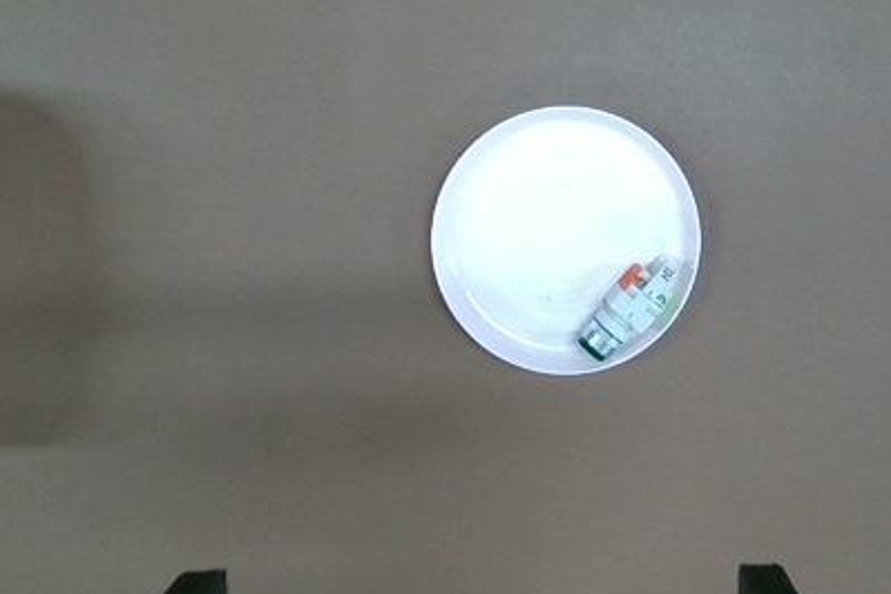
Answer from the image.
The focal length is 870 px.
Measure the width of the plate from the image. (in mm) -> 185 mm
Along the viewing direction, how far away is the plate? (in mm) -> 605 mm
